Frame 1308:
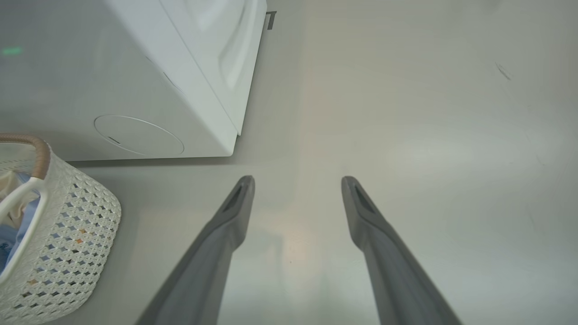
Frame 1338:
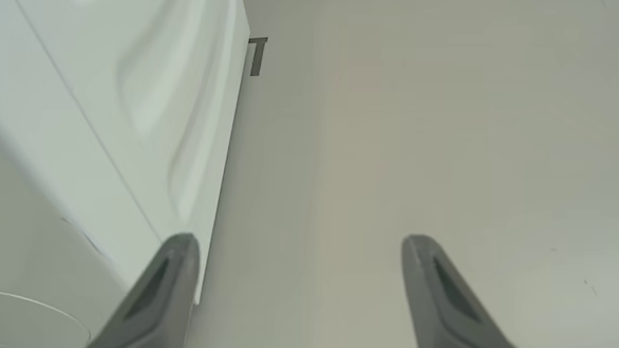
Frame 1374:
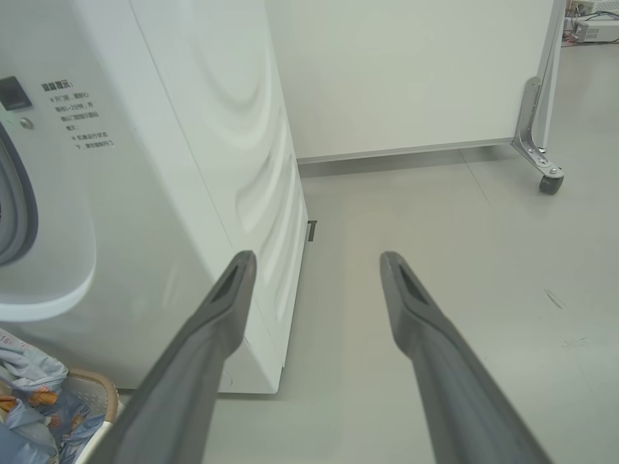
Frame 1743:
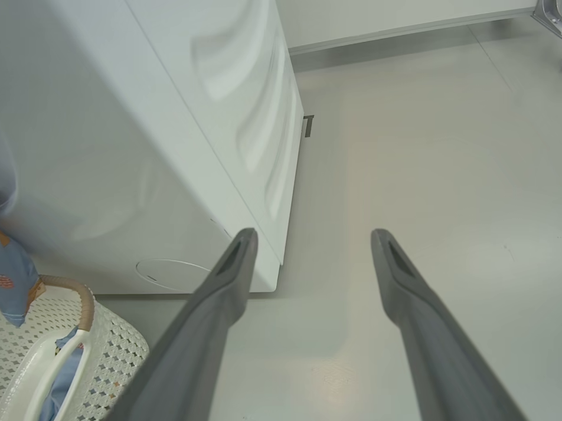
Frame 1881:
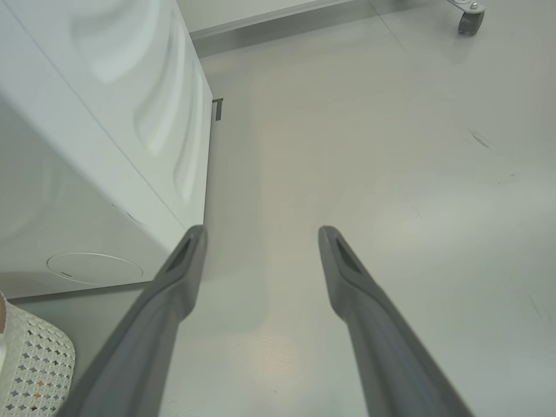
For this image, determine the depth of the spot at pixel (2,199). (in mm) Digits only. 223
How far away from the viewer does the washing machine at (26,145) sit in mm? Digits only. 187
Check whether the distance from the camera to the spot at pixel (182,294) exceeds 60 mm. yes
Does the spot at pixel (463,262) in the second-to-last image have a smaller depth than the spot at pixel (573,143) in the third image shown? yes
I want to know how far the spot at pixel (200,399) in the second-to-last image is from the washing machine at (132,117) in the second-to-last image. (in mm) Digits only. 189
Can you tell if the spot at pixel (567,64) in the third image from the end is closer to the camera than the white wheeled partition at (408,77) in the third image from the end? no
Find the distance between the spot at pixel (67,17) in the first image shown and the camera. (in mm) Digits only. 160
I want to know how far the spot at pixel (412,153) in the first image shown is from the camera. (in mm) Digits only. 348
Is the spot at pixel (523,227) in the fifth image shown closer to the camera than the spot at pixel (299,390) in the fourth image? no
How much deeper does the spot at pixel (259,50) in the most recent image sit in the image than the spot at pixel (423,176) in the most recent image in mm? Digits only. 416
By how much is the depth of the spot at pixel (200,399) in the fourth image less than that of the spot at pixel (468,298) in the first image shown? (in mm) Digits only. 186
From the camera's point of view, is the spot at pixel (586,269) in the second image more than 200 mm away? yes
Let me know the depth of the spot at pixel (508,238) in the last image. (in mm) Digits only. 396
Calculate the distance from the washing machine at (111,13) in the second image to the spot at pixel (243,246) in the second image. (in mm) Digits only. 258
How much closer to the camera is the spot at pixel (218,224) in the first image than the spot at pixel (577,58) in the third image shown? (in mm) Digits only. 1874
